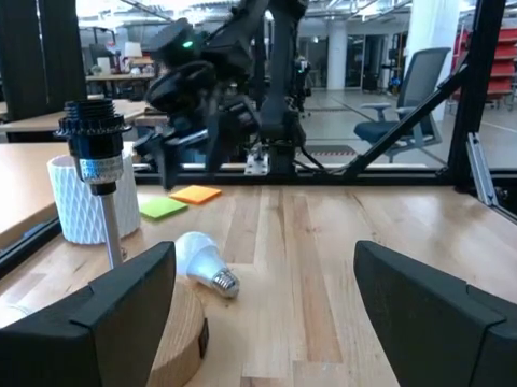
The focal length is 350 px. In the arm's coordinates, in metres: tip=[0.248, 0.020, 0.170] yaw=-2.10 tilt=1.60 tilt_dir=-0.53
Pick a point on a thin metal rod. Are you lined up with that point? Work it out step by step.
Thin metal rod: pixel (114, 252)
Spot straight below the gripper: below the picture
Offset right in the picture ≈ -0.116 m
Offset up in the picture ≈ 0.160 m
Picture right, in the arm's axes = (cos(yaw), sin(yaw)) = (cos(-2.10), sin(-2.10)) = (-0.505, -0.863)
Picture up, in the arm's axes = (-sin(yaw), cos(yaw)) = (0.863, -0.505)
Move = offset right * picture right + offset up * picture up = -0.116 * (-0.505, -0.863) + 0.160 * (0.863, -0.505) = (0.197, 0.019) m
Goal = tip + move = (0.248, 0.020) + (0.197, 0.019) = (0.445, 0.039) m
Length of the move = sqrt(0.197^2 + 0.019^2) = 0.198 m
Lined up (within 0.02 m)? 0.198 >= 0.02, so no
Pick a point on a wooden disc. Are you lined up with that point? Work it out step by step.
Wooden disc: pixel (184, 339)
Spot straight below the gripper: below the picture
Offset right in the picture ≈ -0.061 m
Offset up in the picture ≈ 0.138 m
Picture right, in the arm's axes = (cos(yaw), sin(yaw)) = (cos(-2.10), sin(-2.10)) = (-0.505, -0.863)
Picture up, in the arm's axes = (-sin(yaw), cos(yaw)) = (0.863, -0.505)
Move = offset right * picture right + offset up * picture up = -0.061 * (-0.505, -0.863) + 0.138 * (0.863, -0.505) = (0.150, -0.017) m
Goal = tip + move = (0.248, 0.020) + (0.150, -0.017) = (0.398, 0.003) m
Length of the move = sqrt(0.150^2 + (-0.017)^2) = 0.151 m
Lined up (within 0.02 m)? 0.151 >= 0.02, so no
